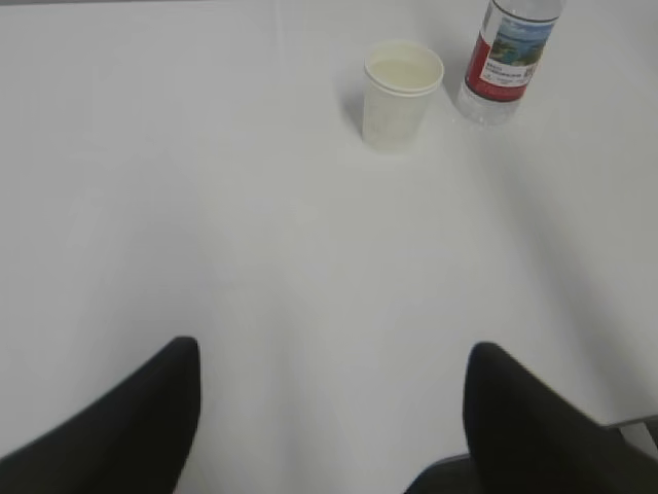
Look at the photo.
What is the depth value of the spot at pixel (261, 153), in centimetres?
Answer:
That's 48.6 cm.
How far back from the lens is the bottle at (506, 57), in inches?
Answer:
About 18.4 in.
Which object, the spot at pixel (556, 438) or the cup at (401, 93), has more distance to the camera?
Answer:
The cup at (401, 93) is the farther one.
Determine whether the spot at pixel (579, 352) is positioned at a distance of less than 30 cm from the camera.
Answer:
No
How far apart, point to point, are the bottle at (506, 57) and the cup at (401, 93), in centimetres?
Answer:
roughly 11.5 cm
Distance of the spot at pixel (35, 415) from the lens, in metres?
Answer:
About 0.324 m from the camera.
